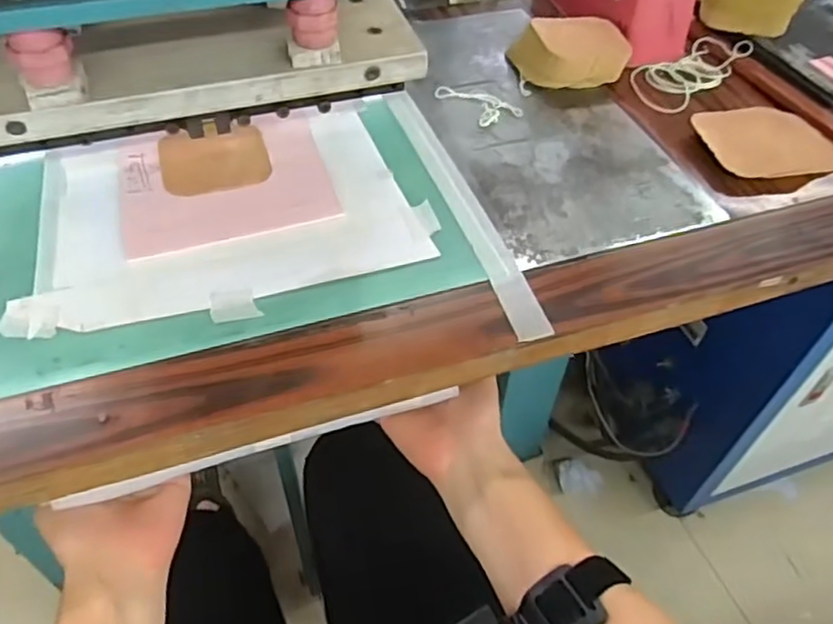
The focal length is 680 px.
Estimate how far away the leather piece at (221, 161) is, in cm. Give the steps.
Edge pixels: (160, 168), (268, 151)
Real span ≈ 8.6 cm
Apparent span = √((268 − 160)² + (168 − 151)²) = 109 px
Depth = focal length × real span ÷ apparent span = 680 × 8.6 ÷ 109 = 53.7 cm
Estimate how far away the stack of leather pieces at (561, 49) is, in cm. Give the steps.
Edge pixels: (505, 53), (631, 53)
Real span ≈ 11.7 cm
Apparent span = 631 − 505 = 126 px
Depth = focal length × real span ÷ apparent span = 680 × 11.7 ÷ 126 = 63.1 cm
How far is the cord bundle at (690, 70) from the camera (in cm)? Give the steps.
Edge pixels: (637, 98), (752, 44)
Real span ≈ 12.1 cm
Apparent span = √((752 − 637)² + (98 − 44)²) = 127 px
Depth = focal length × real span ÷ apparent span = 680 × 12.1 ÷ 127 = 64.8 cm
